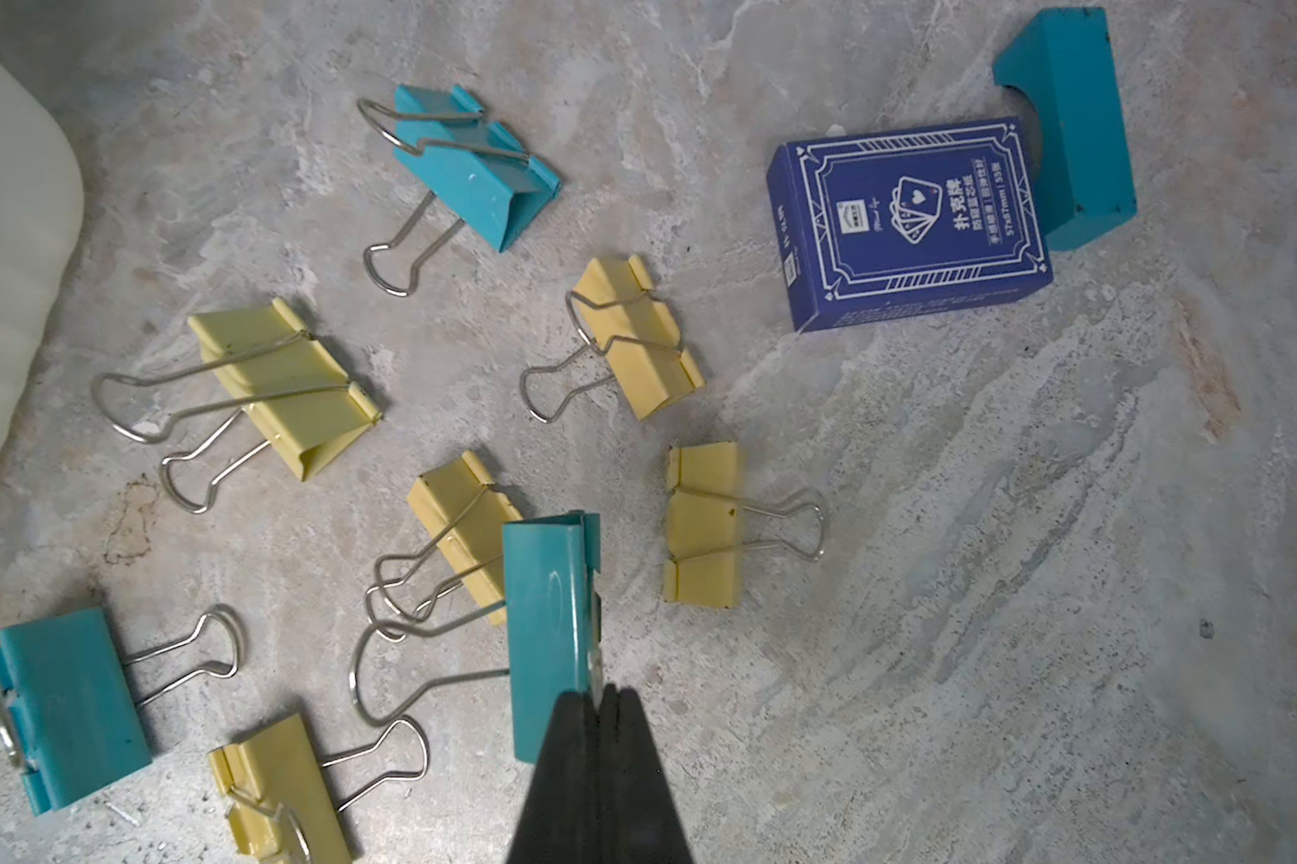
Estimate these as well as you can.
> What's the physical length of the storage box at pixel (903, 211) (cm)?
8.7 cm
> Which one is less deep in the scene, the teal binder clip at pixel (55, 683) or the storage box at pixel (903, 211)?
the teal binder clip
